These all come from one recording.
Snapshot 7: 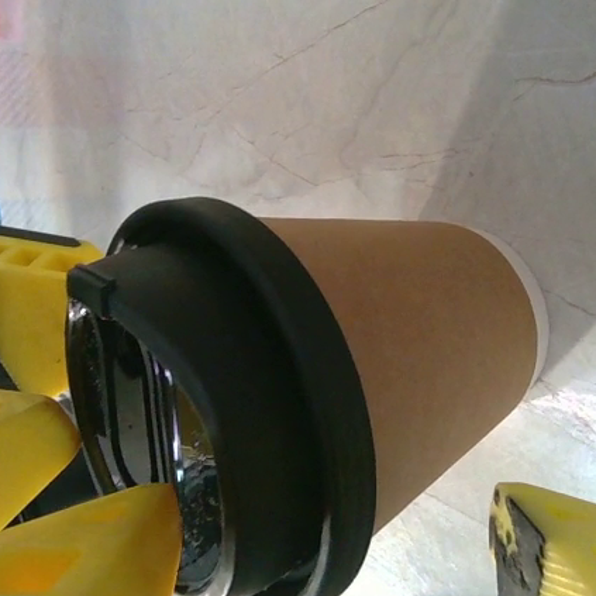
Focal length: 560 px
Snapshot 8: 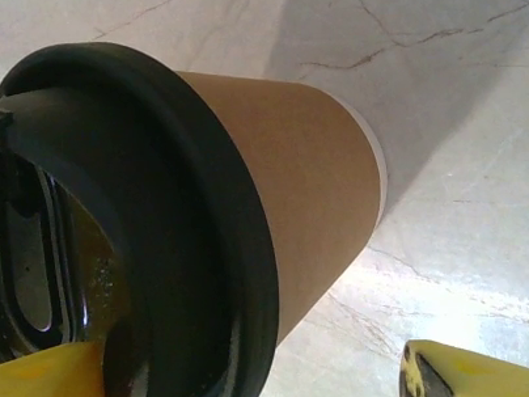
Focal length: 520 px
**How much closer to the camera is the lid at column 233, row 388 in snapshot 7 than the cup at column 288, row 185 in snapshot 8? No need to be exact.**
1 in

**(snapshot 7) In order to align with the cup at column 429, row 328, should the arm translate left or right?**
right

